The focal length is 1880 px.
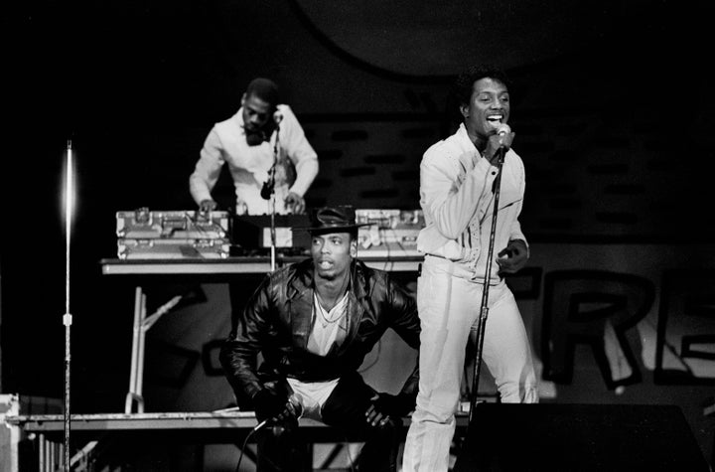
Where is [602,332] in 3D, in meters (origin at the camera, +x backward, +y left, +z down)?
(-12.45, -1.62, 0.64)

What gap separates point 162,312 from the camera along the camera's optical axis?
11656 millimetres

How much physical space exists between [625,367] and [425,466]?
13.8 ft

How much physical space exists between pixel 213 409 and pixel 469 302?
15.2 ft

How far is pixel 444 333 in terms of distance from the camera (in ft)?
27.7

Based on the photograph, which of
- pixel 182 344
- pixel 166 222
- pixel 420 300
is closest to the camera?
pixel 420 300

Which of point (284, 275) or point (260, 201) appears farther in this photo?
point (260, 201)

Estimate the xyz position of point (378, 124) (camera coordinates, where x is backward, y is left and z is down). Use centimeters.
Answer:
(-1273, -14, -75)

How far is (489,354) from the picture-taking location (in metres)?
8.47

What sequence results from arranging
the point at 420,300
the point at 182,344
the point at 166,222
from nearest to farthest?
the point at 420,300 → the point at 166,222 → the point at 182,344

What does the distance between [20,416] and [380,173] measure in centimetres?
375

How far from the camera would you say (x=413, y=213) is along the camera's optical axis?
10.9 meters

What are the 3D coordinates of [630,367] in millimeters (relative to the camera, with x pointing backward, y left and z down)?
(-12344, -1790, 861)

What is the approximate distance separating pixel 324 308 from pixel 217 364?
3479mm

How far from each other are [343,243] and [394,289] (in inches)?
18.2

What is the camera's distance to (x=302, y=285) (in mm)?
9359

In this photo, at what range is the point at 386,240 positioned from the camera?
10.8 metres

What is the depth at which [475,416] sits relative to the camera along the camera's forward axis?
6.57m

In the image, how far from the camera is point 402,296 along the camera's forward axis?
31.0ft

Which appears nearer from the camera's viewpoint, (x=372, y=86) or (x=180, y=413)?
(x=180, y=413)

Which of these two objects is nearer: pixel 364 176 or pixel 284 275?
pixel 284 275

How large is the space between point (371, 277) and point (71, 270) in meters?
3.74

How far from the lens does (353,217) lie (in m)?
9.49
